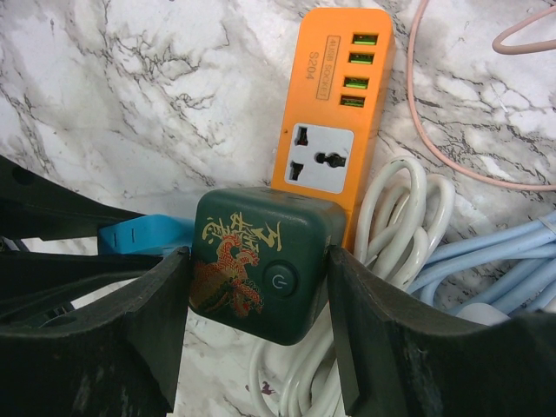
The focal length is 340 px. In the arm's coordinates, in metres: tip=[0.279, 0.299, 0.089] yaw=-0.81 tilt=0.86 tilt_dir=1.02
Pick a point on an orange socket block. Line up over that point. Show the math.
Orange socket block: pixel (346, 45)
Where the gripper would land: (267, 255)
Gap right in the image ≈ 0.030 m
Gap up in the image ≈ 0.103 m
Image right, in the arm's axes = (cos(yaw), sin(yaw)) = (cos(-0.81), sin(-0.81)) = (0.689, -0.724)
Image up, in the arm's axes = (-sin(yaw), cos(yaw)) = (0.724, 0.689)
Move = gap right * image right + gap up * image up = 0.030 * (0.689, -0.724) + 0.103 * (0.724, 0.689) = (0.095, 0.049) m
New position = tip + move = (0.279, 0.299) + (0.095, 0.049) = (0.374, 0.348) m
Length of the move = sqrt(0.095^2 + 0.049^2) = 0.107 m
Already lined up (within 0.02 m)? 0.107 >= 0.02, so no
